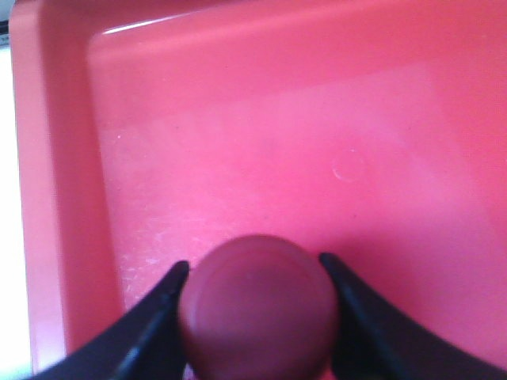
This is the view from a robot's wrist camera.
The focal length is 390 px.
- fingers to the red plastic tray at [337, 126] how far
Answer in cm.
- 10.3 centimetres
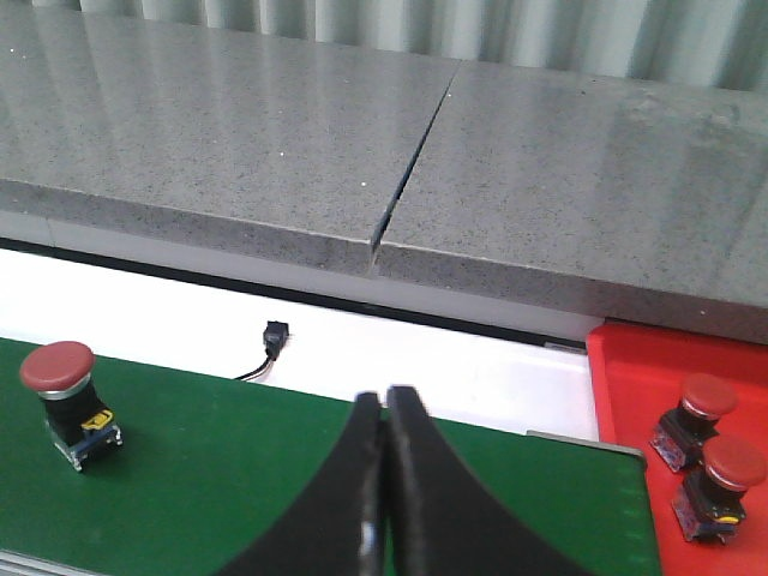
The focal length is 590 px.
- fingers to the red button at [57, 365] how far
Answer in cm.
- 28.2 centimetres
